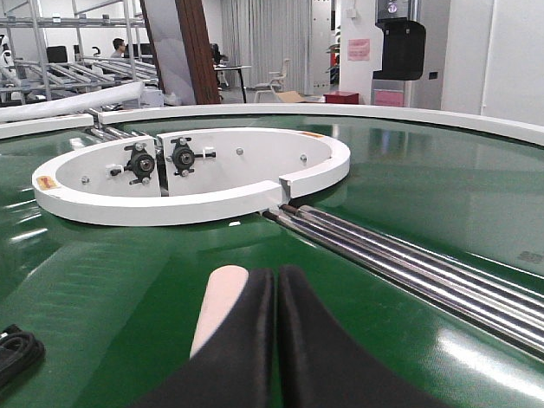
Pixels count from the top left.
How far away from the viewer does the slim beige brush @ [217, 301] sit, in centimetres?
Its depth is about 36.0 cm.

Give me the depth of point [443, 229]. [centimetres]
Around 61.4 cm.

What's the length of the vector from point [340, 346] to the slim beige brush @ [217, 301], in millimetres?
approx 291 mm

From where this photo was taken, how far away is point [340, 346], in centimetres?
Estimated at 8.0 cm.

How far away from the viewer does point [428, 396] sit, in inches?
I'd say 2.5 in.

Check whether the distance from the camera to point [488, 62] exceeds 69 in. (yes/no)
yes

